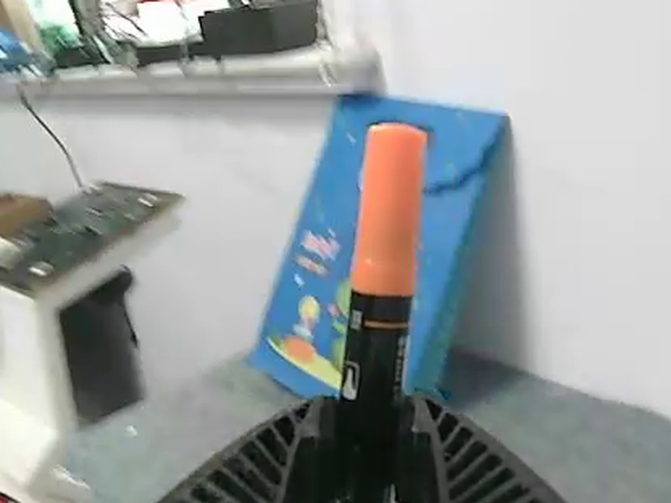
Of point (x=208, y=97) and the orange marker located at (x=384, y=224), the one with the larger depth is point (x=208, y=97).
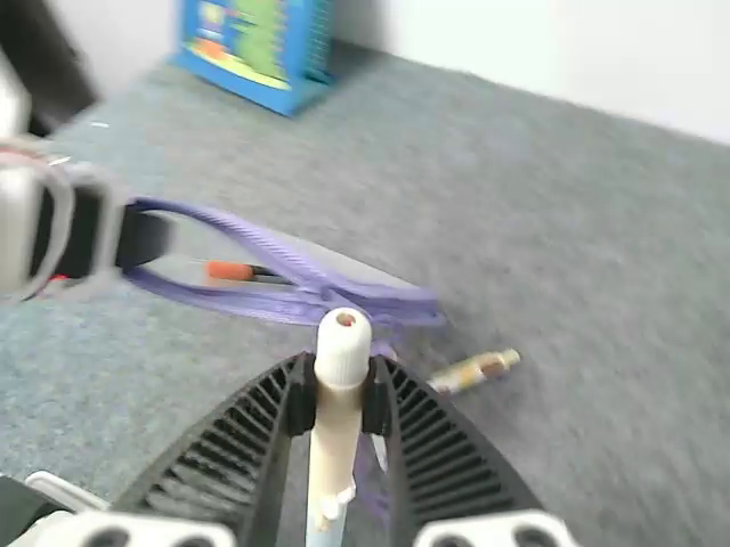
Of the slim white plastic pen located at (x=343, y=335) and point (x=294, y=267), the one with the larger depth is point (x=294, y=267).
